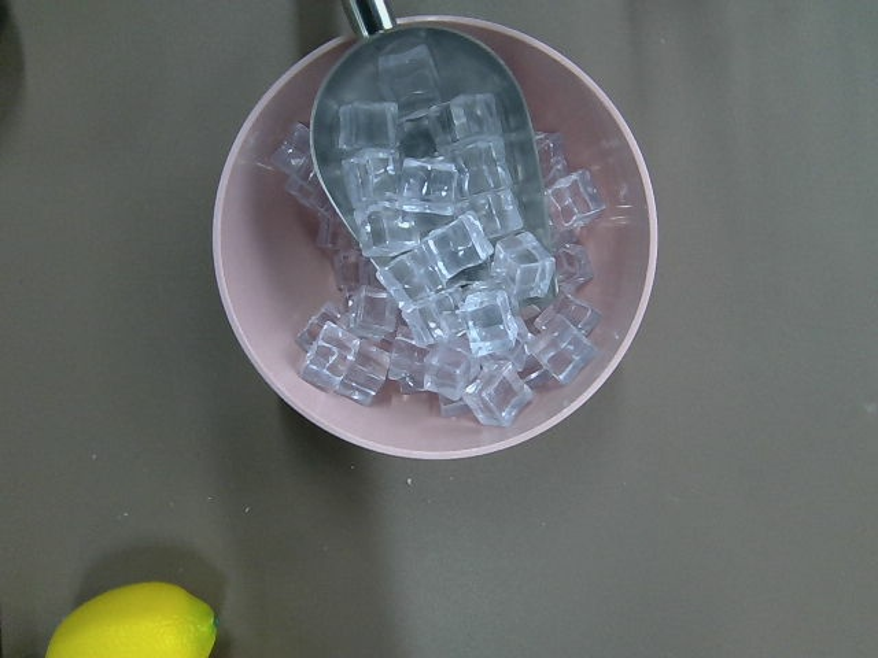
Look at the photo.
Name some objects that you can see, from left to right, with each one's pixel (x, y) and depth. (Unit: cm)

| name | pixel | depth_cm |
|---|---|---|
| yellow lemon | [143, 620] | 33.5 |
| pink bowl | [270, 273] | 32.9 |
| clear ice cube | [332, 352] | 31.4 |
| clear ice cube | [362, 124] | 29.4 |
| clear ice cube | [371, 176] | 29.6 |
| clear ice cube | [373, 311] | 32.6 |
| clear ice cube | [383, 229] | 29.6 |
| clear ice cube | [409, 77] | 29.0 |
| clear ice cube | [410, 276] | 29.6 |
| clear ice cube | [427, 184] | 29.5 |
| clear ice cube | [450, 368] | 30.3 |
| clear ice cube | [456, 247] | 29.1 |
| metal ice scoop | [464, 65] | 28.2 |
| clear ice cube | [464, 118] | 29.2 |
| clear ice cube | [491, 326] | 29.6 |
| clear ice cube | [498, 395] | 30.4 |
| clear ice cube | [527, 269] | 29.4 |
| clear ice cube | [559, 346] | 30.7 |
| clear ice cube | [574, 199] | 33.0 |
| clear ice cube | [579, 313] | 31.7 |

